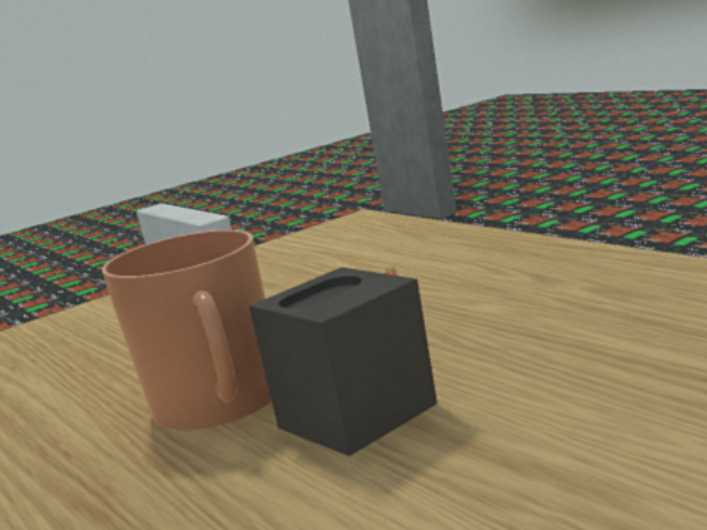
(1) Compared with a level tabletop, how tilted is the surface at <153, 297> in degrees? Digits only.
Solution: 89
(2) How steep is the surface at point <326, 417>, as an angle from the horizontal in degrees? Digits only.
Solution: 90
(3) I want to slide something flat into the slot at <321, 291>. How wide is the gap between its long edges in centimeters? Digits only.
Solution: 3
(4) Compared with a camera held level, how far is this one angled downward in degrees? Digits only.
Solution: 16
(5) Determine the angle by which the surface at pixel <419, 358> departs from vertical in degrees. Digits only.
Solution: 0
